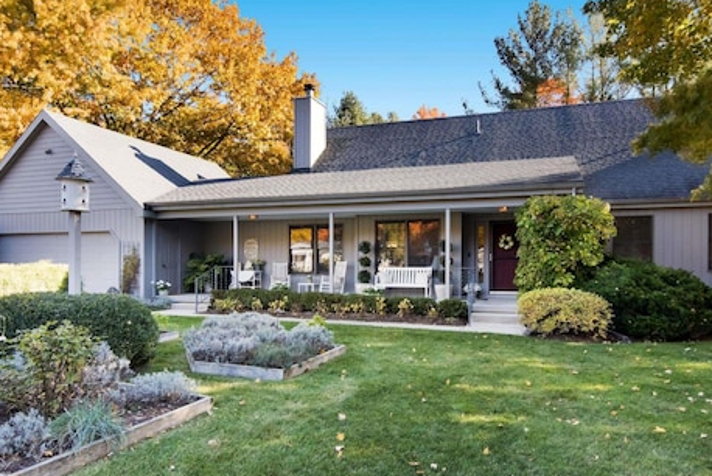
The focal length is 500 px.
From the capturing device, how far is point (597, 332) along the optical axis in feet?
27.1

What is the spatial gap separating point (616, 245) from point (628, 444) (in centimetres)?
973

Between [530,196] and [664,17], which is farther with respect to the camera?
[530,196]

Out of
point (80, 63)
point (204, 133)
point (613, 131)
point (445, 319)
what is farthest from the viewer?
point (204, 133)

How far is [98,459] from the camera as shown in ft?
11.4

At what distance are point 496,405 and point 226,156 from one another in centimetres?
2232

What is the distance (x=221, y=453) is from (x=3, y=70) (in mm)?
20719

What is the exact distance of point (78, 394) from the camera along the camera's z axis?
415 centimetres

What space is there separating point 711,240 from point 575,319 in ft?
18.3

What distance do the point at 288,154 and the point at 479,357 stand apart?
1900 cm

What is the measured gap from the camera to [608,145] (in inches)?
580

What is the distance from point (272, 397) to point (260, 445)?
125 centimetres

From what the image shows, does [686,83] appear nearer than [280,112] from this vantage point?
Yes

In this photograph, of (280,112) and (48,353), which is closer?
(48,353)

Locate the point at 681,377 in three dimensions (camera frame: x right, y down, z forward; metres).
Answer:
(3.86, 1.65, 5.63)

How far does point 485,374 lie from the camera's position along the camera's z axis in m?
5.78

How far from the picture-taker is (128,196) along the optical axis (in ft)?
46.0

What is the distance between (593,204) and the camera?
9.44 meters

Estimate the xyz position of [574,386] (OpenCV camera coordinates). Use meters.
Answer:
(2.38, 1.62, 5.23)

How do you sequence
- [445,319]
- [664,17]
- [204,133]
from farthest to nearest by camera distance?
[204,133] > [445,319] > [664,17]

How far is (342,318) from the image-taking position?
10922 mm

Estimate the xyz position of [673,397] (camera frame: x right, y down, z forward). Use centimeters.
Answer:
(324, 162, 483)

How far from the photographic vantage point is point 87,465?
3.37m
